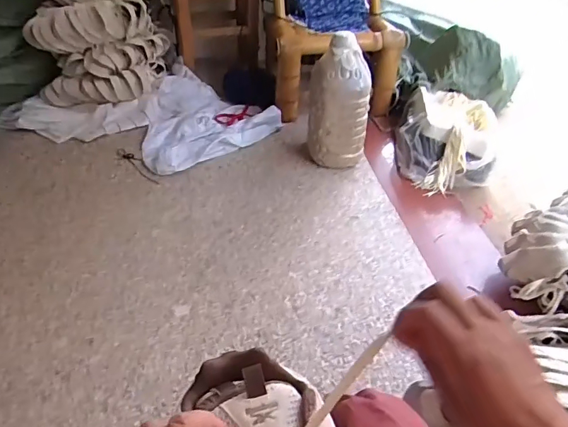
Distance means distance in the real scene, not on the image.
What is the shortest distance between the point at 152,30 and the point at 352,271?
125.5 centimetres

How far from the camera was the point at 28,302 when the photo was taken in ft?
3.42

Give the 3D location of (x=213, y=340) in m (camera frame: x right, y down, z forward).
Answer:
(-0.153, 0.276, 0.986)

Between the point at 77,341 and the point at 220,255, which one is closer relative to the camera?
the point at 77,341

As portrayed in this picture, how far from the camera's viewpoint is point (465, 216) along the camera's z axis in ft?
4.97

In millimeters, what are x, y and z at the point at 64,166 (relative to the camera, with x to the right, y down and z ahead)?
(-696, -149, 1441)

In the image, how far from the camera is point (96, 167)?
1438mm

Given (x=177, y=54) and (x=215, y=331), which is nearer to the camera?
(x=215, y=331)

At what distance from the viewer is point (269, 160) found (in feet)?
5.04

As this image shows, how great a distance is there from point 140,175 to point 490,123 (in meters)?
1.26

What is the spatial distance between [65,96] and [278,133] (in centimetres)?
80.1

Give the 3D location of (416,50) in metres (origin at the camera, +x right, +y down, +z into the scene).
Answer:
(0.533, -0.656, 1.832)

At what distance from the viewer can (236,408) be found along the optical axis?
0.34 m

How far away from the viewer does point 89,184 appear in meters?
1.38

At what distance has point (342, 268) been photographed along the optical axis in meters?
1.18

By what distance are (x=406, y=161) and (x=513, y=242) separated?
514mm

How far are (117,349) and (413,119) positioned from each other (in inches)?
45.86

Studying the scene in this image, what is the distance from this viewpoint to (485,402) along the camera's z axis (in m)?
0.28

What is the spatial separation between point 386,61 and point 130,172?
40.37 inches

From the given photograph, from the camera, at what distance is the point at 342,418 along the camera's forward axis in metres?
0.42

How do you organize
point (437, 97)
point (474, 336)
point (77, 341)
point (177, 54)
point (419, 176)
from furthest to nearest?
point (177, 54)
point (437, 97)
point (419, 176)
point (77, 341)
point (474, 336)

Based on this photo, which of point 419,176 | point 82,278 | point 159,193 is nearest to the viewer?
point 82,278

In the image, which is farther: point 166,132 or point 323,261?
point 166,132
